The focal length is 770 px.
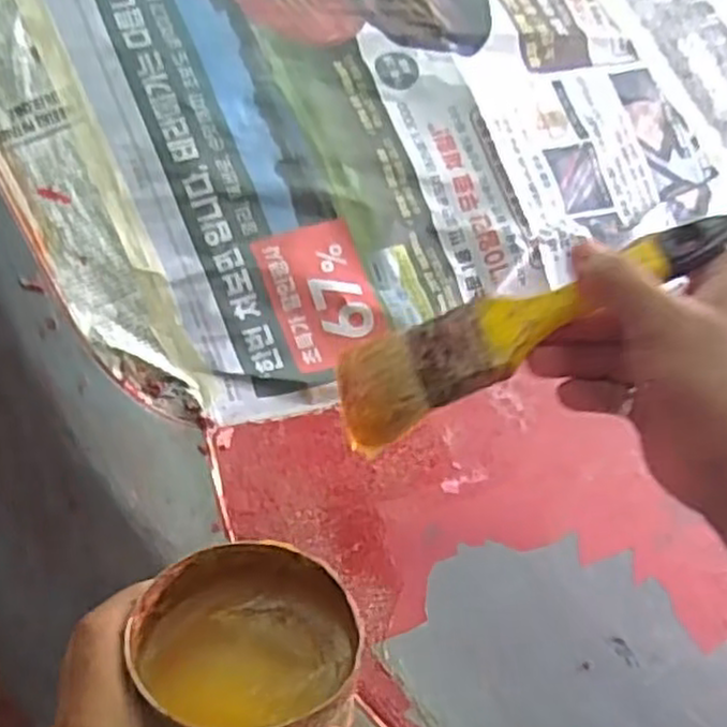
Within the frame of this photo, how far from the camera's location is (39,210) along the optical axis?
525mm

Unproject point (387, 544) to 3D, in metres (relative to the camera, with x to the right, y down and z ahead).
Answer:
(0.013, 0.109, 0.442)

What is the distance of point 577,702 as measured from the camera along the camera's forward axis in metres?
0.385

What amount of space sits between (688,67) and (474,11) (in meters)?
0.206

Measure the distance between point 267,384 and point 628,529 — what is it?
0.245 m

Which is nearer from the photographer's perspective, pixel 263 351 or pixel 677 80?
pixel 263 351

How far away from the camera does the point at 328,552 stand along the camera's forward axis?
435mm

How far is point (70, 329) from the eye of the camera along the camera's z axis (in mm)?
496

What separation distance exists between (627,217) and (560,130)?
0.278 ft

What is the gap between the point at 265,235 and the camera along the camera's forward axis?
0.546 metres

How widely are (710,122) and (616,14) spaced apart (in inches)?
4.69

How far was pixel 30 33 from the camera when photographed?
1.880 feet

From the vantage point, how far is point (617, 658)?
1.324ft

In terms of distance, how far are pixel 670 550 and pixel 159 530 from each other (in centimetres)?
30.5

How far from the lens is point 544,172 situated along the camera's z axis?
0.631 meters

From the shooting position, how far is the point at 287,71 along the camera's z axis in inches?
23.59

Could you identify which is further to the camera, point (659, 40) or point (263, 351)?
point (659, 40)

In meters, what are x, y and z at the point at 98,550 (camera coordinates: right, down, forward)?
(-0.162, 0.117, 0.454)

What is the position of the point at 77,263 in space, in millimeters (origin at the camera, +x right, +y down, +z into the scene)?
(-183, -56, 517)

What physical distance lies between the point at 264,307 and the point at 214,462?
0.115 metres
